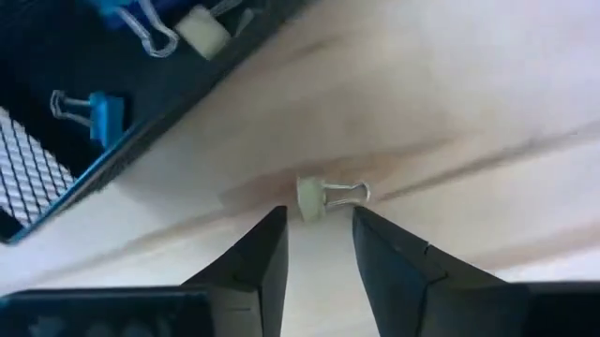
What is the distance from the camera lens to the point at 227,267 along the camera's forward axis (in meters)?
0.063

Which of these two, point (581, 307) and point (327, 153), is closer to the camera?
point (581, 307)

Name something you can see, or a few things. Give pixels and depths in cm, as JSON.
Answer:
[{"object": "blue binder clip", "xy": [98, 111], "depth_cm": 9.8}]

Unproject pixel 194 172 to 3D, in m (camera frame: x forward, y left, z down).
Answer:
(0.116, 0.039, 0.001)

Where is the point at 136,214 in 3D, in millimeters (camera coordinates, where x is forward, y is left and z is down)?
(125, 66, 19)

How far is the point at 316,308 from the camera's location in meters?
0.135

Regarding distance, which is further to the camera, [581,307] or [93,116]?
[93,116]

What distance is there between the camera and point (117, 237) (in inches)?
5.12

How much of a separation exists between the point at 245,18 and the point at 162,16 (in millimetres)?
25

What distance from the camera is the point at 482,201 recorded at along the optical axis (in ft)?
0.362

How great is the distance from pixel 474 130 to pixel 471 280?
60mm

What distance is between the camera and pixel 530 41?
0.300ft

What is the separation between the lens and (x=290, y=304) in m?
0.135

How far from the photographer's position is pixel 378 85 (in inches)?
3.92

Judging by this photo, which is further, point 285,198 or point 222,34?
point 285,198

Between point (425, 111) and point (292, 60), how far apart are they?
0.154ft

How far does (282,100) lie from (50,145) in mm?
84

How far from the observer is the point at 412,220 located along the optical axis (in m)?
0.115
